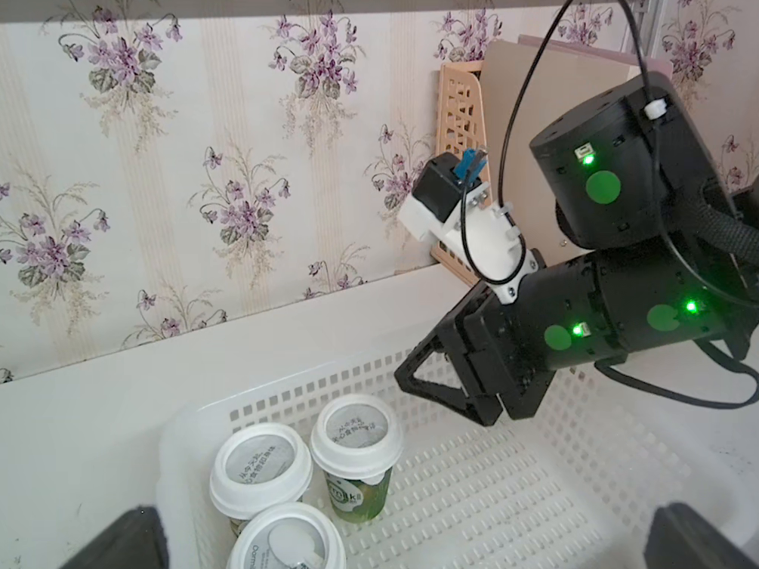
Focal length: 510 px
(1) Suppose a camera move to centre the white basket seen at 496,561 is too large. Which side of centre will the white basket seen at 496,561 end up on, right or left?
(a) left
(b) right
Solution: (a) left
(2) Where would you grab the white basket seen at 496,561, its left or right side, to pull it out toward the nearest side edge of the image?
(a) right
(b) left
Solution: (a) right
